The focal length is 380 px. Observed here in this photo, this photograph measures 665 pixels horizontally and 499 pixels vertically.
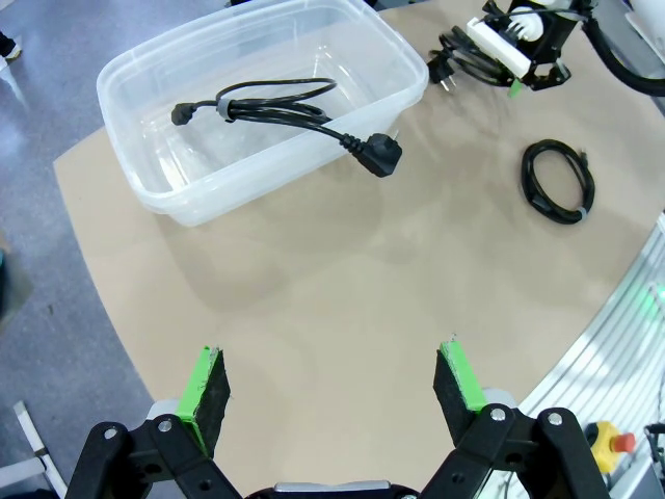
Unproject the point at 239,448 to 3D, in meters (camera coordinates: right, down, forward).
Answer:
(-0.095, 0.200, 0.349)

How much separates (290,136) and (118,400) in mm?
1153

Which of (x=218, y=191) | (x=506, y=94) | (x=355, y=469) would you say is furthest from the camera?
(x=506, y=94)

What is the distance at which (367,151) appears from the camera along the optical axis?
33.0 cm

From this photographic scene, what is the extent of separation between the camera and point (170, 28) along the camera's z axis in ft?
5.13

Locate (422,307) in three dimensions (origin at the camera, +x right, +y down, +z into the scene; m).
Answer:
(0.103, 0.058, 0.418)

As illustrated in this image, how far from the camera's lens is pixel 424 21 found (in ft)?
1.84

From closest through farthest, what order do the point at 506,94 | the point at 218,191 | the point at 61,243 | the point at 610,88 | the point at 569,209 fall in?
1. the point at 218,191
2. the point at 569,209
3. the point at 506,94
4. the point at 610,88
5. the point at 61,243

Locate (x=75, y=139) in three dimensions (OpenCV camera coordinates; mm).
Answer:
(-1127, -512, 1336)

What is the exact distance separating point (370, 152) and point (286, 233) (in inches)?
5.58

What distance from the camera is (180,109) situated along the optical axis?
38.4 cm

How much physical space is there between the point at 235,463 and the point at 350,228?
11.42 inches

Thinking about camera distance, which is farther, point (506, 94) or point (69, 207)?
point (506, 94)

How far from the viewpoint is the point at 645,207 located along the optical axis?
52.9 centimetres

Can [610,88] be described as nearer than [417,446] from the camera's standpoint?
No

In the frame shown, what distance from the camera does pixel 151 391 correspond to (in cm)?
35.2

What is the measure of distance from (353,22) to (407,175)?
0.21m

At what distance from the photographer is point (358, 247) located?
0.43 m

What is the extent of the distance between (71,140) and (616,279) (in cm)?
189.6

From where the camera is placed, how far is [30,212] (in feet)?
4.02

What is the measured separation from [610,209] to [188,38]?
0.67m

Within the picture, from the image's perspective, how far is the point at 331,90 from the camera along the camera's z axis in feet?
1.55

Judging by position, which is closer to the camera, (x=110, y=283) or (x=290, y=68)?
(x=110, y=283)
